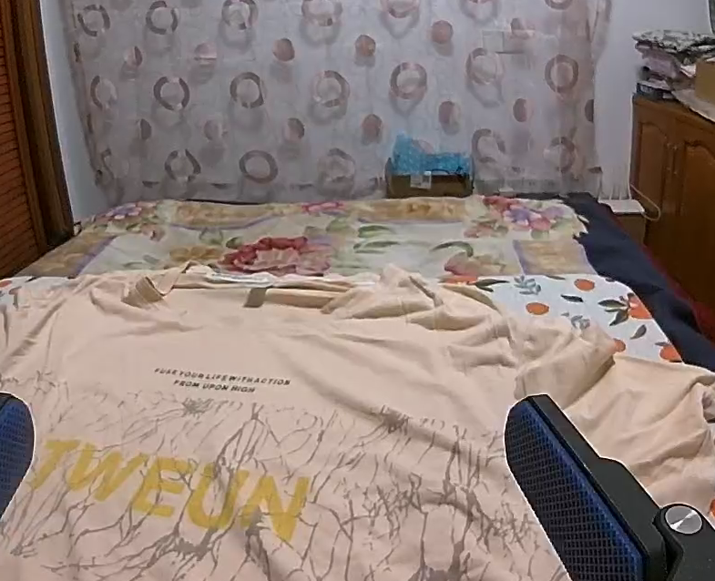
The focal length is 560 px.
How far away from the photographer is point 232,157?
2.199 metres

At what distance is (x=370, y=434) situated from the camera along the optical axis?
0.338 meters

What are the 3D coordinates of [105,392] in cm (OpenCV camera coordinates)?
(-17.9, 7.7, 37.6)

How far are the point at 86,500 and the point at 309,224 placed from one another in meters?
1.186

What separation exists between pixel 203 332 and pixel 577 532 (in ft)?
1.305

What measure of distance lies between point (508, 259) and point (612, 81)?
1263mm

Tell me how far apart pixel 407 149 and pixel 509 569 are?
2.007m

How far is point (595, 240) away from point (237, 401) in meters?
1.109

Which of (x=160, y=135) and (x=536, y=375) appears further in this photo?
(x=160, y=135)

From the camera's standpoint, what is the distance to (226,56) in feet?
6.630

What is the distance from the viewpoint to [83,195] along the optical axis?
230.8cm

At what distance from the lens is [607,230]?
1307mm

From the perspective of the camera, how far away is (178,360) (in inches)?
16.34

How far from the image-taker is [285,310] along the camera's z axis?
478 millimetres

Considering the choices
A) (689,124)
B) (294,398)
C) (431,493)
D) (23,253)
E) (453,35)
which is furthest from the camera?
(453,35)

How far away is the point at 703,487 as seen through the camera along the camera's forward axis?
268 millimetres

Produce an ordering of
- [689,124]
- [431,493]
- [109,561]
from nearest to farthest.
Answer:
[109,561] → [431,493] → [689,124]

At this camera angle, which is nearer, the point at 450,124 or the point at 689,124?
the point at 689,124

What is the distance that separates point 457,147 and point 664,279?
1232mm

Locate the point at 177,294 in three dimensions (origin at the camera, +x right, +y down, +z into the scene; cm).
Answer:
(-16.6, 0.5, 50.6)

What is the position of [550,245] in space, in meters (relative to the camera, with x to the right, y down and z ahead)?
(0.446, -0.095, 1.247)

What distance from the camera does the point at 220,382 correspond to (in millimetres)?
391

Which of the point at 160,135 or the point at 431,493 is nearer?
the point at 431,493
